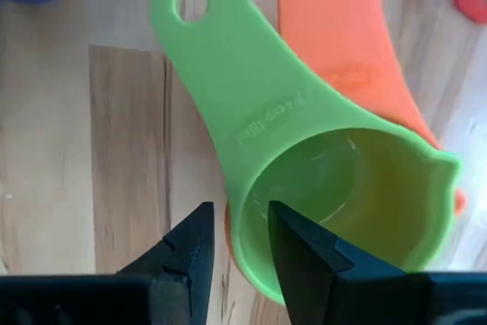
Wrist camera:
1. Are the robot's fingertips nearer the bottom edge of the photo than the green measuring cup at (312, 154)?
yes
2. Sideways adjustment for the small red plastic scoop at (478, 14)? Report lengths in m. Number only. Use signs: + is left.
-0.110
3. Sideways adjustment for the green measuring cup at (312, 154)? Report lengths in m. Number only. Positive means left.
-0.035
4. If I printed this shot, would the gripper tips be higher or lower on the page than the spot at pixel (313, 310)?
higher
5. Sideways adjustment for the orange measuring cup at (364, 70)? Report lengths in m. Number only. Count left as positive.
-0.040
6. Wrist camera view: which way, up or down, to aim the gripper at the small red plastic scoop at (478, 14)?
up
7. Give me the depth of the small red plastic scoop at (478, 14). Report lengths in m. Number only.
0.134
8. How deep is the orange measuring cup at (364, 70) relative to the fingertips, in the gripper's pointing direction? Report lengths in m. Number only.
0.009
